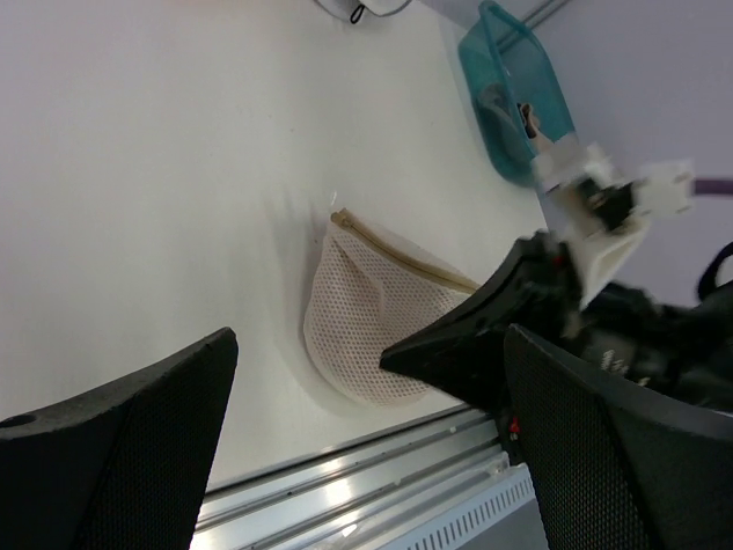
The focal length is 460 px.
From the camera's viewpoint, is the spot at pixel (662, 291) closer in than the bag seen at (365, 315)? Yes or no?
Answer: No.
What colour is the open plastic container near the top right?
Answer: It is teal.
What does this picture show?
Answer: A black robotic hand or gripper is reaching over a white surface towards a pale mesh pouch with a zip.
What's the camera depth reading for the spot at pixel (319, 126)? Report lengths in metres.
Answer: Approx. 0.549m.
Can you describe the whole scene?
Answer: The view looks down on a smooth white surface with a pale zipped mesh pouch lying on it and a plastic basket near its far edge. A black mechanical hand with white parts comes in from the right, and two dark gripper fingers show at the lower corners. Silver metal rails run along the near edge of the surface.
